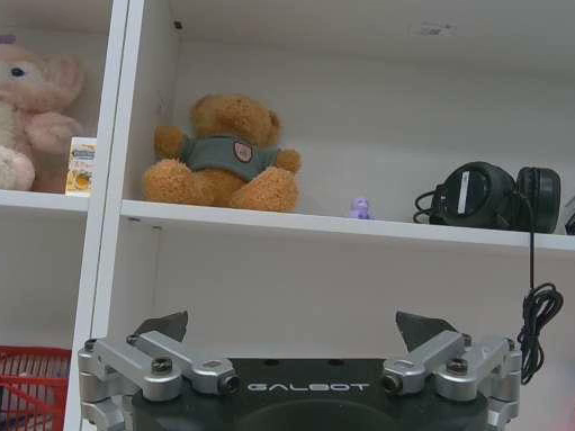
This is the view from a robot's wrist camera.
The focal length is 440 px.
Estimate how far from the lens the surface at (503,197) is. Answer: About 0.579 metres
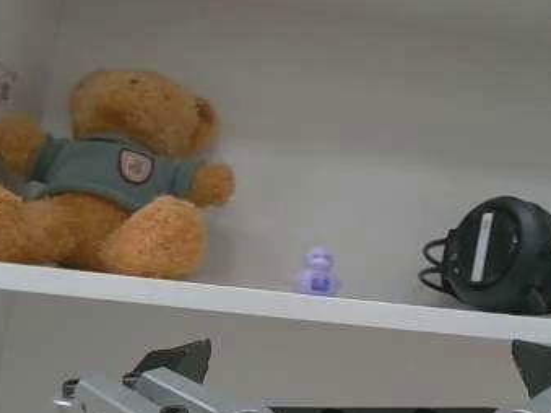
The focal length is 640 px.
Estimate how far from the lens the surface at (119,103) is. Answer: About 0.604 metres
